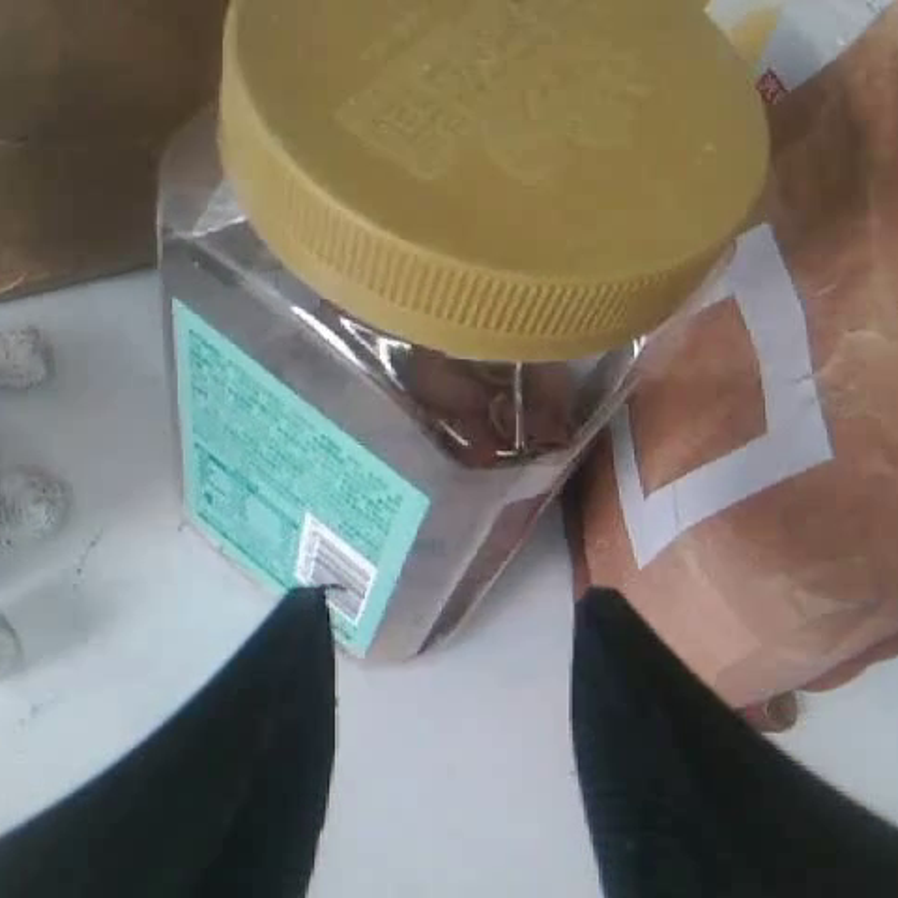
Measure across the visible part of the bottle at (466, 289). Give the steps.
Actual size ≈ 8.9 cm
Edge pixels: (212, 112), (623, 399)
Apparent size = √((623 − 212)² + (399 − 112)²) = 501 px
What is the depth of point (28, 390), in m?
0.272
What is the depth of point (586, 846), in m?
0.232
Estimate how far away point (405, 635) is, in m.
0.224
